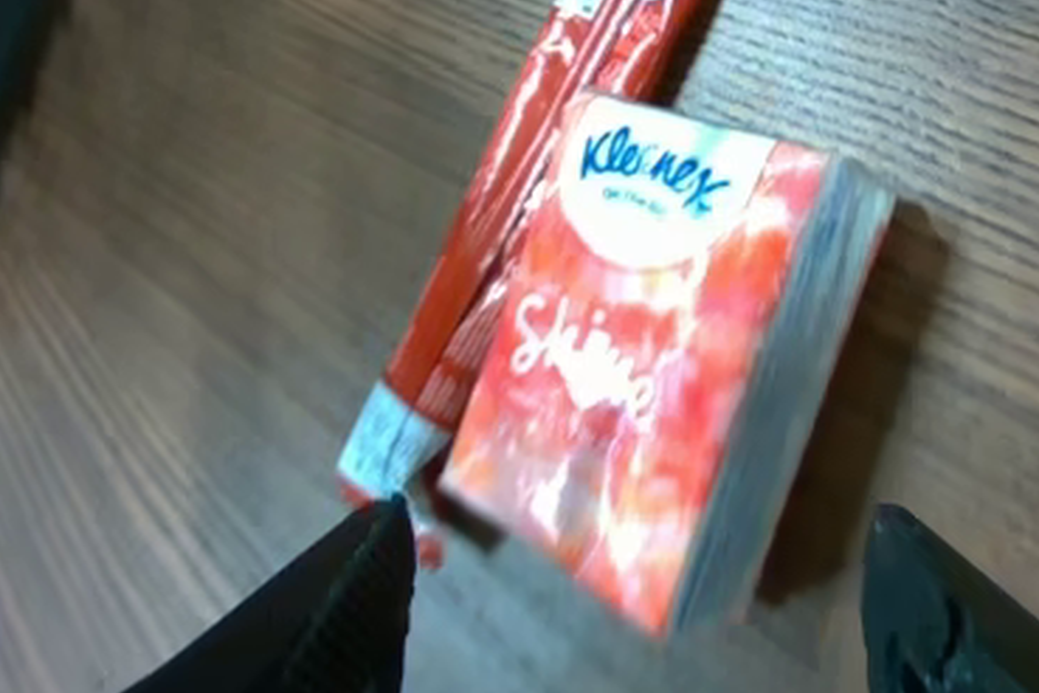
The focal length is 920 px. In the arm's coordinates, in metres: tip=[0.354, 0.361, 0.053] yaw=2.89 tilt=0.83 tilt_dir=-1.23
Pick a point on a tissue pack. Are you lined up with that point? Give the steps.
Tissue pack: at (660, 370)
Spot straight below the gripper: (839, 503)
Offset right in the picture: about -0.015 m
Offset up in the picture: about 0.020 m
Picture right, in the arm's axes = (cos(yaw), sin(yaw)) = (cos(2.89), sin(2.89)) = (-0.969, 0.249)
Picture up, in the arm's axes = (-sin(yaw), cos(yaw)) = (-0.249, -0.969)
Move = offset right * picture right + offset up * picture up = -0.015 * (-0.969, 0.249) + 0.020 * (-0.249, -0.969) = (0.010, -0.023) m
Goal = tip + move = (0.354, 0.361) + (0.010, -0.023) = (0.364, 0.338) m
Length of the move = sqrt(0.010^2 + (-0.023)^2) = 0.025 m
Lined up (within 0.02 m)? 0.025 >= 0.02, so no
